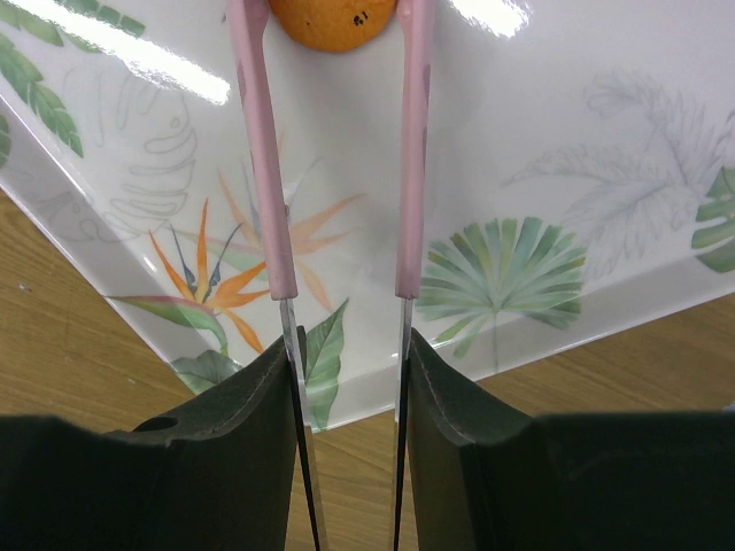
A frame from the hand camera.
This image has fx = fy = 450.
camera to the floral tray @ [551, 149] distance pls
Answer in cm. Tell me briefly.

The floral tray @ [551, 149] sits 15.8 cm from the camera.

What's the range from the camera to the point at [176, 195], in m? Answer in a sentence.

Measured from the camera, the point at [176, 195] is 0.171 m away.

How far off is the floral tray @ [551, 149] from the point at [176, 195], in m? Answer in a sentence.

The actual distance between the point at [176, 195] and the floral tray @ [551, 149] is close to 0.139 m.

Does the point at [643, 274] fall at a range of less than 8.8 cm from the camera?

no

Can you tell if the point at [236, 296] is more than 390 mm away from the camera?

no

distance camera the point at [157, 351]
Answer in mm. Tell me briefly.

The point at [157, 351] is at a depth of 190 mm.

